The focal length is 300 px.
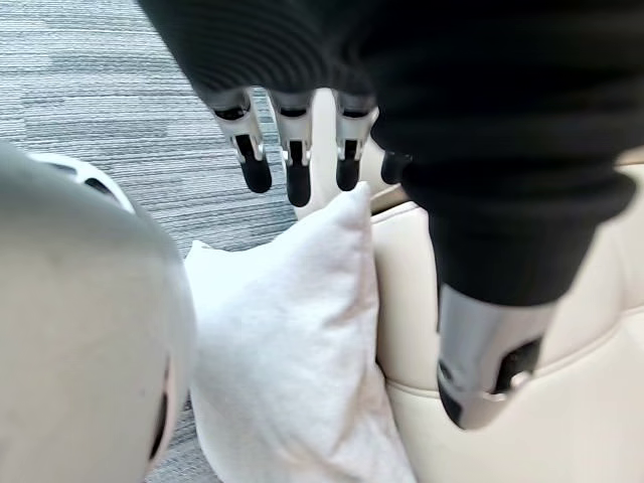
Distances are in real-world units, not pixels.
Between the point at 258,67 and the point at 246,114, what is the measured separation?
0.169 ft

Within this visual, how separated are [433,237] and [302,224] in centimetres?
22.0

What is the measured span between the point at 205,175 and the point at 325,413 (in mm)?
473

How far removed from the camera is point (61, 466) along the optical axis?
0.11 meters

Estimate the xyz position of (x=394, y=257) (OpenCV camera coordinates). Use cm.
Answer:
(6.8, 0.8, 31.7)

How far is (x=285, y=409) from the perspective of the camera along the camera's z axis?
28.9 cm

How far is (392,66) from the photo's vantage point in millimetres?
53

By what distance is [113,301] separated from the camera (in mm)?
138

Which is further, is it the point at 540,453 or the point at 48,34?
the point at 48,34

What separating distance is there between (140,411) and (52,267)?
8.2 cm

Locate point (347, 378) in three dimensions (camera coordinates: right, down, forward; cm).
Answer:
(1.6, 11.6, 27.1)

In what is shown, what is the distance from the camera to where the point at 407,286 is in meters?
0.31

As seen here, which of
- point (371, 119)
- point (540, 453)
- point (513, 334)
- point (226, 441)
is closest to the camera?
point (513, 334)

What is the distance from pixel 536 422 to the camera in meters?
0.29

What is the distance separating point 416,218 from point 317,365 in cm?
17.0

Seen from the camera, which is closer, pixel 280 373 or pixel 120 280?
pixel 120 280

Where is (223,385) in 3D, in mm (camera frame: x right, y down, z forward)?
(-115, 148, 329)

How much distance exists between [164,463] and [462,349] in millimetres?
590

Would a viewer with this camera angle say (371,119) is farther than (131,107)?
No

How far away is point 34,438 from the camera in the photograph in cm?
10.5

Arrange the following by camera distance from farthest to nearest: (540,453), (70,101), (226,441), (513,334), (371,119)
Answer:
(70,101), (226,441), (540,453), (371,119), (513,334)

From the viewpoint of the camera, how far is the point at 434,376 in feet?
1.00

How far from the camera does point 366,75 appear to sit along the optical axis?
61mm
